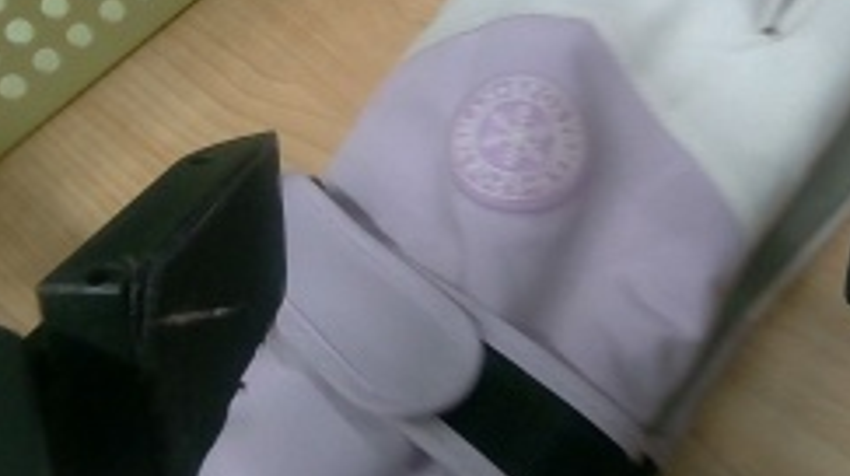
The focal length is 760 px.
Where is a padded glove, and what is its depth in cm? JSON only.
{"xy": [575, 162], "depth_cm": 15.3}
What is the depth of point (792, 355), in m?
0.193
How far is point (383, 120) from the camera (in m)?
0.180
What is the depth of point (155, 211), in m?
0.076
